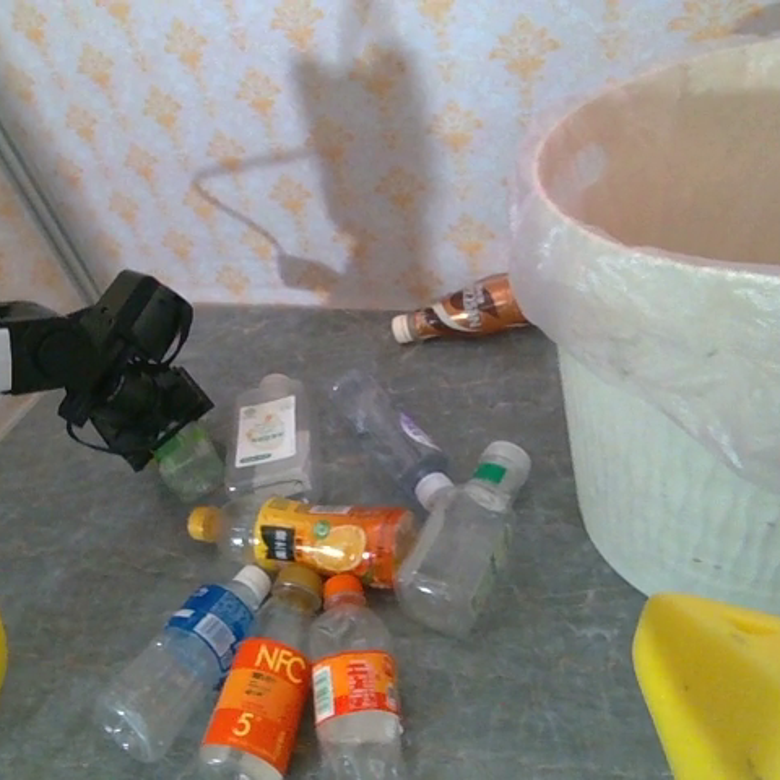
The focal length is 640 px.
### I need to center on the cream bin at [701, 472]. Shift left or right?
The cream bin at [701, 472]? right.

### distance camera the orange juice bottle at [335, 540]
Estimated at 19.8 inches.

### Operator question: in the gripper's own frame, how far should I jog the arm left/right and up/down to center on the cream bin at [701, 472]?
It's 7.9 inches right and 4.4 inches down in the gripper's frame.

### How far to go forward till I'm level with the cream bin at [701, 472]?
Around 8.1 inches forward.

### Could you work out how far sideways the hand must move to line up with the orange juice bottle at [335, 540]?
0.6 inches right, approximately.

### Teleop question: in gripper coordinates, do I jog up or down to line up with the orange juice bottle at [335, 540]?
You'd move down.

